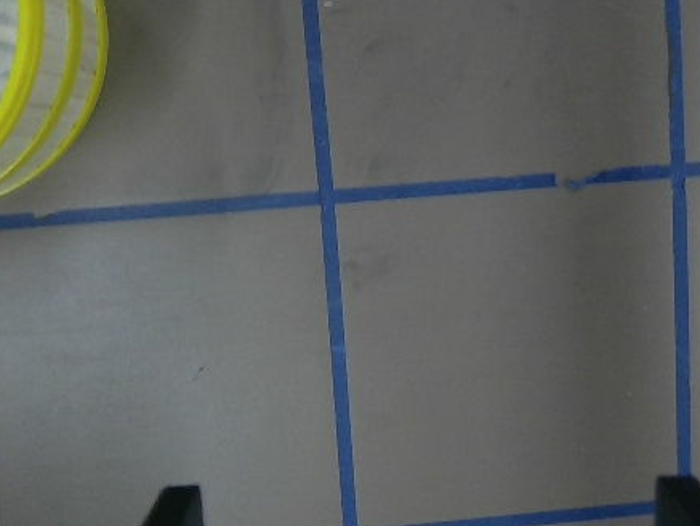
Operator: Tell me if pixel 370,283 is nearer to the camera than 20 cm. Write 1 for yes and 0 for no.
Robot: 0
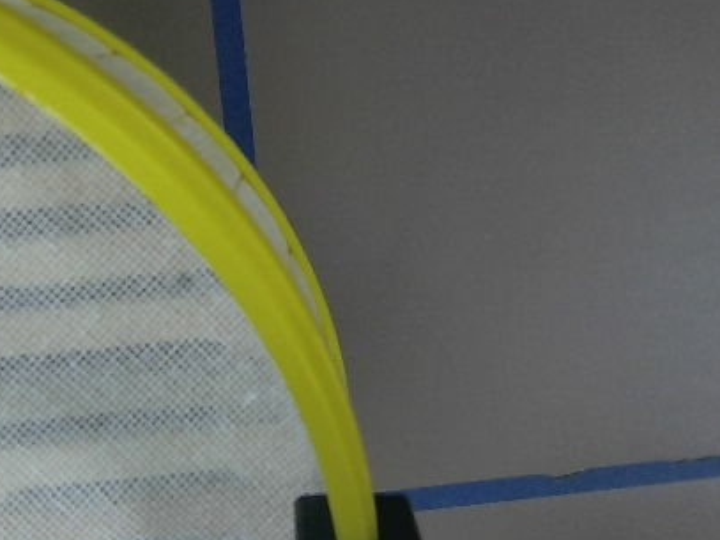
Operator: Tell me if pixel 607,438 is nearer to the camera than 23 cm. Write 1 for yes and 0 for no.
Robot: 0
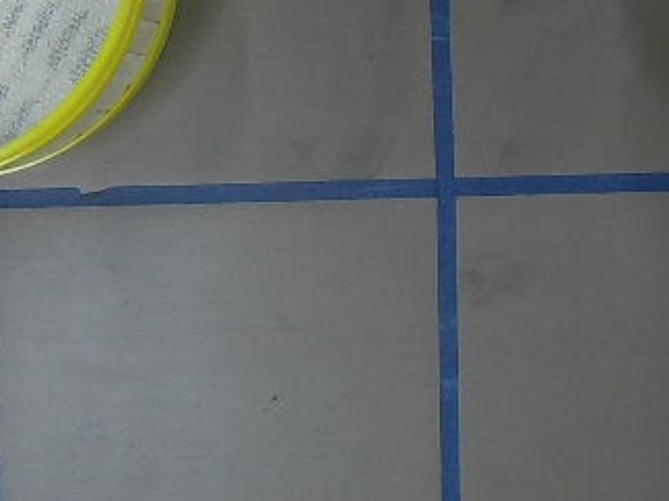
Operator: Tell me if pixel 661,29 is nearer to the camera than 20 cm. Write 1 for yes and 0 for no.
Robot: 0
